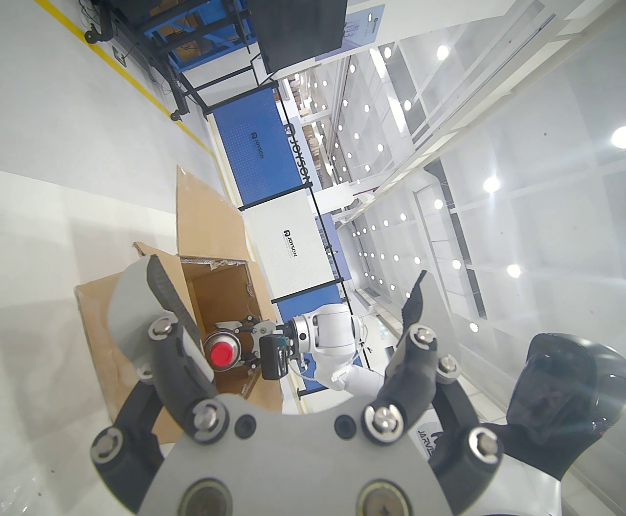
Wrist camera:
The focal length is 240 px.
[request] Point x=411, y=12 or point x=46, y=347: which one is farther away from the camera?
[reply] It would be point x=411, y=12.
[request] Given point x=234, y=132 and point x=176, y=67, return the one closer to the camera.
[reply] Point x=176, y=67 is in front.
[request] Where along the depth axis is point x=446, y=36, counting from the camera?
[reply] That's 3.38 m.
[request] When you look at this picture and think about how far things are from the camera, which would you say is nearer, point x=240, y=374 or point x=429, y=19?
[reply] That's point x=240, y=374.
[request] How far do you reckon point x=429, y=19 is from point x=411, y=12?
[reply] My estimate is 0.34 m.
